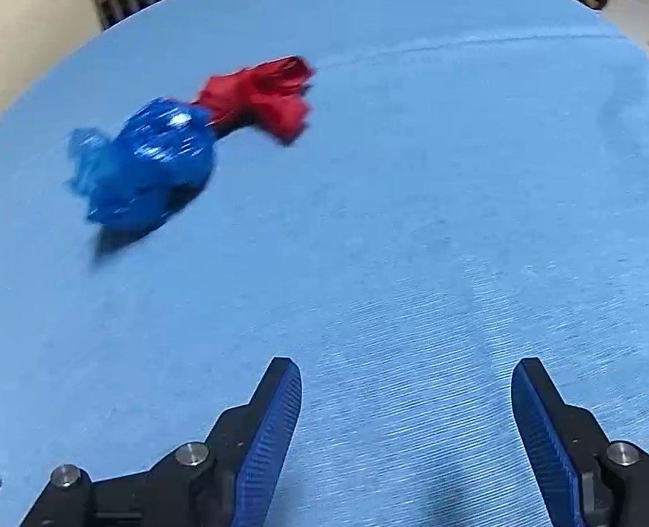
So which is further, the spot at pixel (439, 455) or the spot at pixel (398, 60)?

That would be the spot at pixel (398, 60).

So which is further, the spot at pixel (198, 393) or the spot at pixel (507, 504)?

That would be the spot at pixel (198, 393).

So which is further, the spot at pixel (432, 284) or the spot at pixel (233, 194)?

That would be the spot at pixel (233, 194).

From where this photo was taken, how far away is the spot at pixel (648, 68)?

Roughly 29.0 cm from the viewpoint.

